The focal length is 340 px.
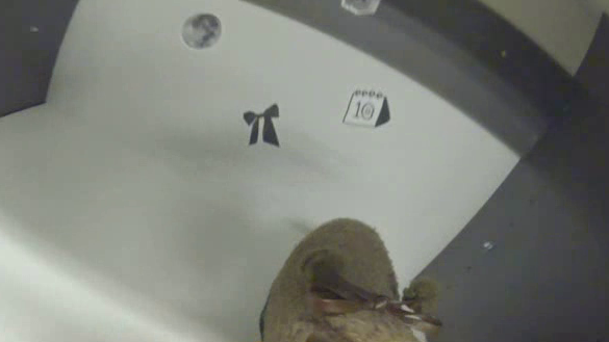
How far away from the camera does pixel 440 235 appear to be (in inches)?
13.10

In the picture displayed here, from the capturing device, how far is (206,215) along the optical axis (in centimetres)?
29.6

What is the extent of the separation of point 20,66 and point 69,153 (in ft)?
0.438

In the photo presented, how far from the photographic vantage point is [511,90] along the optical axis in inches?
10.92

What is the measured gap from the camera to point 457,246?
0.317 meters

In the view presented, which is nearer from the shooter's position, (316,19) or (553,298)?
(553,298)

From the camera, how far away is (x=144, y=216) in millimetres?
248

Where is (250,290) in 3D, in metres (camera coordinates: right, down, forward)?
(-0.040, 0.103, 0.235)

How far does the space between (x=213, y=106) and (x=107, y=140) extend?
0.431ft

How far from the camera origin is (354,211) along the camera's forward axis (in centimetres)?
33.5

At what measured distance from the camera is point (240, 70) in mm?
299

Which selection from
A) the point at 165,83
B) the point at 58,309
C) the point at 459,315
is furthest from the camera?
the point at 165,83

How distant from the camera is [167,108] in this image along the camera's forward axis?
1.032 feet

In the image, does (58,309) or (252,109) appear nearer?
(58,309)

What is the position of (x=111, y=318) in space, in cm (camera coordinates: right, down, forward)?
(-11.1, 9.4, 15.0)

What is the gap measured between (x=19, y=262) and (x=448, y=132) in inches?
14.44

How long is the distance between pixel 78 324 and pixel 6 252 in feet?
0.250

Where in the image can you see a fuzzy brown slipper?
(345, 301)
